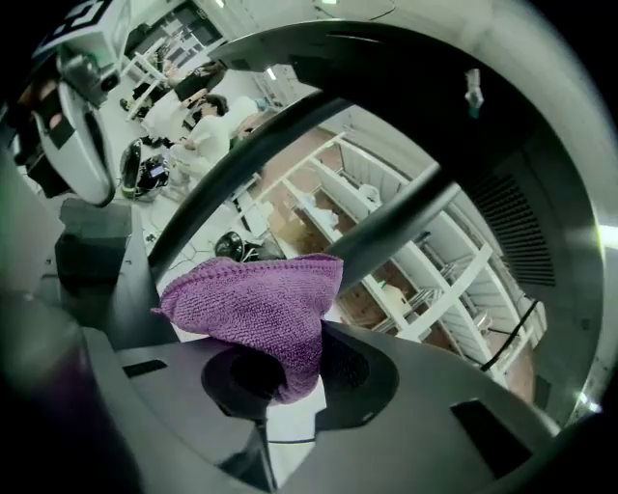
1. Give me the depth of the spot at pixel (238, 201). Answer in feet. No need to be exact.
9
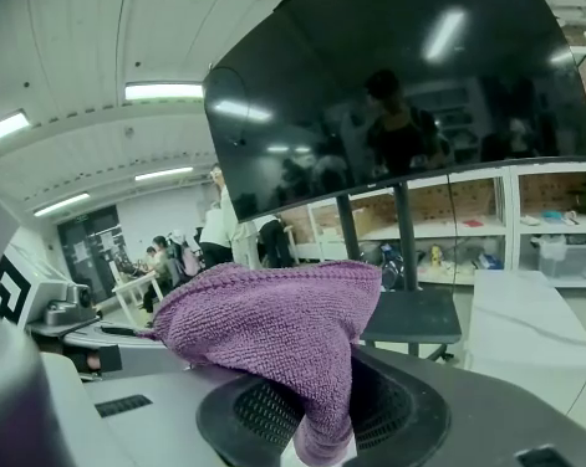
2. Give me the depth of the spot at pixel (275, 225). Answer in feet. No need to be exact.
9
